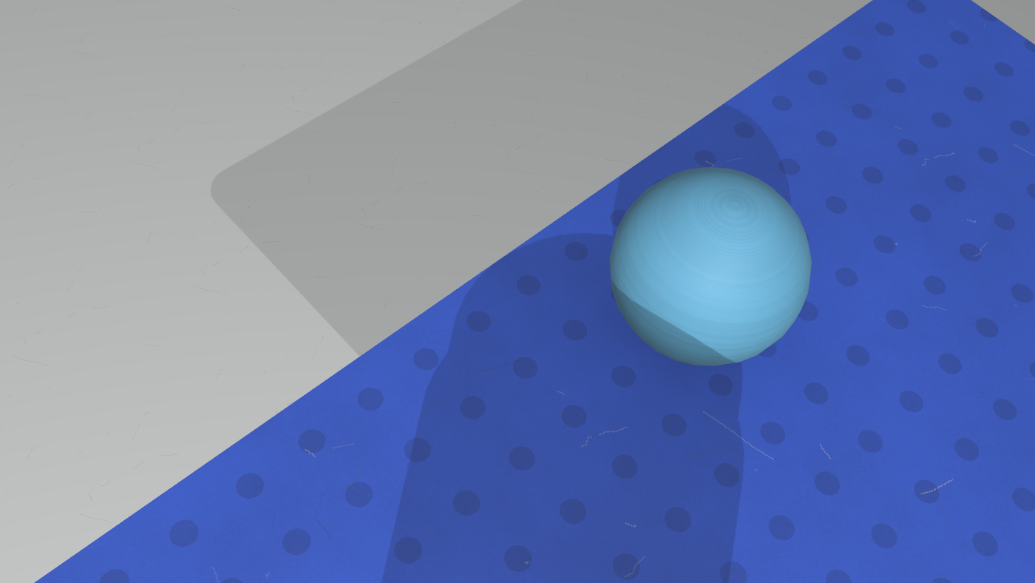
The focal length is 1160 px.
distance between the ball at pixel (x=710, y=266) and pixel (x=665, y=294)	1.4 centimetres
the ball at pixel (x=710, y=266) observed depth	30.5 centimetres
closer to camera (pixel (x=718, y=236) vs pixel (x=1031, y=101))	Pixel (x=718, y=236)
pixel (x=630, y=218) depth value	32.5 centimetres
